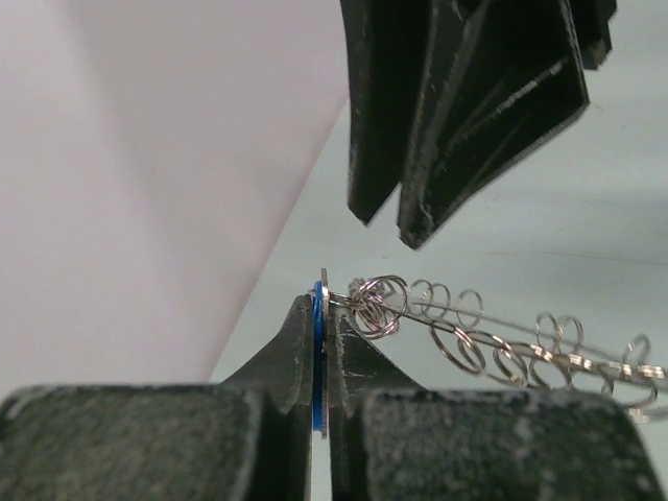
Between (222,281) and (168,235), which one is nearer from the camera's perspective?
(168,235)

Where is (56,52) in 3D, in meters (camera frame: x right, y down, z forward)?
(-0.327, -0.233, 0.521)

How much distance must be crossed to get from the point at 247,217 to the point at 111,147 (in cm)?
22.2

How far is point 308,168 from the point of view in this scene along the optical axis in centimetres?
77.6

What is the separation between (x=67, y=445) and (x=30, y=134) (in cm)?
60.8

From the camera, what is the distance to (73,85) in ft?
1.760

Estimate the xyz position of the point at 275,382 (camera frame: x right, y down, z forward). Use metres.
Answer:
(-0.010, 0.023, 0.080)

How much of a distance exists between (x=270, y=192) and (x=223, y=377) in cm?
30.0

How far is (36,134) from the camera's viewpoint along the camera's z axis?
1.703 ft

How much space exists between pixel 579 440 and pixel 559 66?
0.149 metres

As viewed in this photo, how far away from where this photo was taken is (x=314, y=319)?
120mm

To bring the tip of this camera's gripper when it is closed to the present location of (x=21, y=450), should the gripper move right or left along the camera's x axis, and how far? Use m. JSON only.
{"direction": "left", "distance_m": 0.019}

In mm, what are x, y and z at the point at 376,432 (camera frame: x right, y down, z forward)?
(3, 14, 35)

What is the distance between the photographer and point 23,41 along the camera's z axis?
1.638 ft

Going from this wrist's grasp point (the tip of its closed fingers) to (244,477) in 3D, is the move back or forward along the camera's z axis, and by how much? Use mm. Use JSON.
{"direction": "back", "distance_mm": 116}

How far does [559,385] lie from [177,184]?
1.735 ft

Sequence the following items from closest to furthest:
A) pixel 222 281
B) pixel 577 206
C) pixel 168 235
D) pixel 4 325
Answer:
pixel 577 206
pixel 4 325
pixel 168 235
pixel 222 281

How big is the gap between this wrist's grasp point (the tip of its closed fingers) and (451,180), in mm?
63

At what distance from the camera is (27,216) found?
0.526m

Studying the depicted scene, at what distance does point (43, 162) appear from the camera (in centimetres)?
52.8

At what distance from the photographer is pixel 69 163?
54.6 cm

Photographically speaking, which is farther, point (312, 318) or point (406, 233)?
point (406, 233)

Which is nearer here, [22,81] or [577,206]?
[577,206]

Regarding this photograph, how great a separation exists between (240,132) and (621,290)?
53.7 centimetres

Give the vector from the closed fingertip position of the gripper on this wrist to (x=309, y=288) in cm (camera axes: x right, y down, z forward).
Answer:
(-3.2, 3.5, 49.7)

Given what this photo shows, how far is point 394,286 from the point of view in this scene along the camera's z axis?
539 mm

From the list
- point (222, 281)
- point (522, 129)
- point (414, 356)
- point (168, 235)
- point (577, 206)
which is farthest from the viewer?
point (222, 281)
